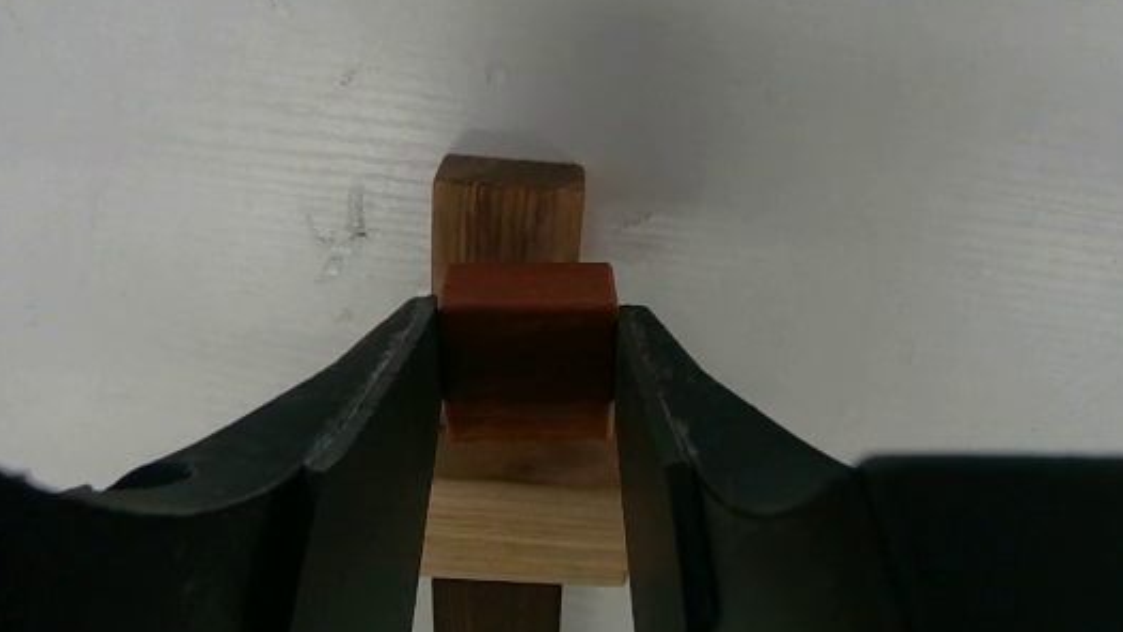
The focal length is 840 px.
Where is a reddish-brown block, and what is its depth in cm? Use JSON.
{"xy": [530, 314], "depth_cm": 13.6}
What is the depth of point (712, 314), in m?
0.188
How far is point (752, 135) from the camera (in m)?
0.171
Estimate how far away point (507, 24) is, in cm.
16.2
